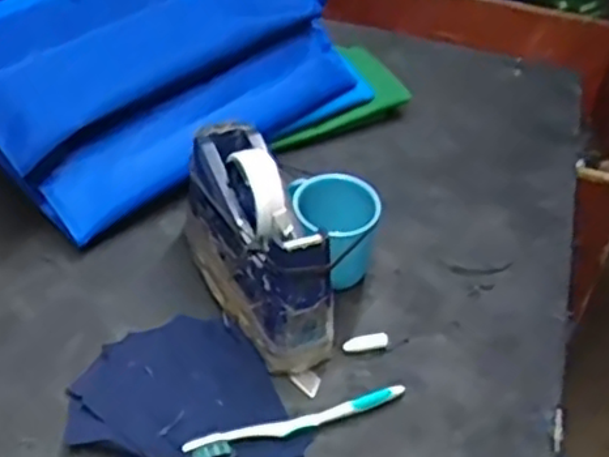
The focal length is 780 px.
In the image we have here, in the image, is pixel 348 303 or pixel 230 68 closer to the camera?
pixel 348 303

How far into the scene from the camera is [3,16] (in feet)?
3.161

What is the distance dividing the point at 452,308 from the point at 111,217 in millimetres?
321

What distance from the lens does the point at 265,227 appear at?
0.621m

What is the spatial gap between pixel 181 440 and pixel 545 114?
63.1 cm

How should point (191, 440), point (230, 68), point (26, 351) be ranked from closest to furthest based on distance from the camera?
1. point (191, 440)
2. point (26, 351)
3. point (230, 68)

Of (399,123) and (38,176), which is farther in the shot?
(399,123)

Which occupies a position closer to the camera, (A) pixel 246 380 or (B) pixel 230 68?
(A) pixel 246 380

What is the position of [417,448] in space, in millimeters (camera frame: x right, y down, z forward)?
(84, 164, 582)

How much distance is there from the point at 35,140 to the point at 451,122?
0.471 m

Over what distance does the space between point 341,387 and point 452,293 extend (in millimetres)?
156

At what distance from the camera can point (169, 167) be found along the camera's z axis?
75.3cm

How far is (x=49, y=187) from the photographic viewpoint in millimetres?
699

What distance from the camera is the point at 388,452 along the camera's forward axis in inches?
22.60

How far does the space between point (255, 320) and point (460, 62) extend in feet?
1.702

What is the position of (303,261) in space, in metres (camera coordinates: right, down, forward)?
(-0.001, 0.025, 0.577)

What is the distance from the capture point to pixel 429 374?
64.4 centimetres

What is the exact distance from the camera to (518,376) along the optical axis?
0.643 m

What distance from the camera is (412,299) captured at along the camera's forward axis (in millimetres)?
709

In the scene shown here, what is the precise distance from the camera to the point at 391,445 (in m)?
0.579

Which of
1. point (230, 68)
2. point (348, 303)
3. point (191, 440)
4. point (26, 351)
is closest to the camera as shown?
point (191, 440)

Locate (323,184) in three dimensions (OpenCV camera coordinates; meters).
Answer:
(0.016, -0.038, 0.679)

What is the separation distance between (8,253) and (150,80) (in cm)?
22.9
